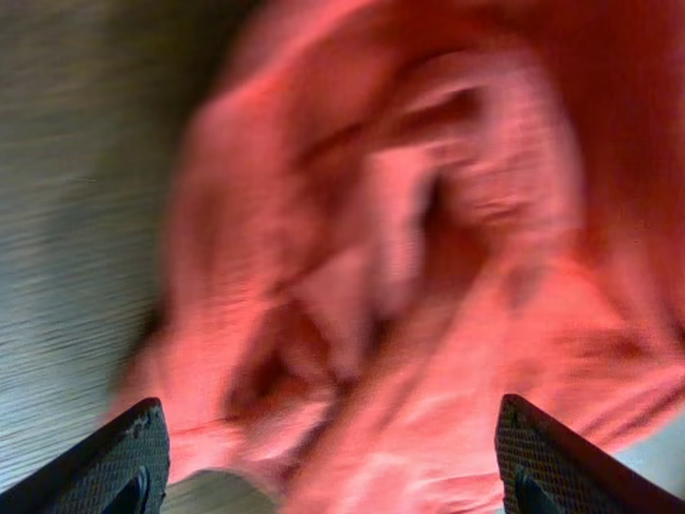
Question: What lateral offset separates the ribbed red cloth located at (367, 316) from the gripper's fingertips?
Answer: I'd say 1.1 cm to the right.

Question: From the camera, how far is the ribbed red cloth located at (367, 316)?
Answer: The camera is 14.1 cm from the ribbed red cloth located at (367, 316).

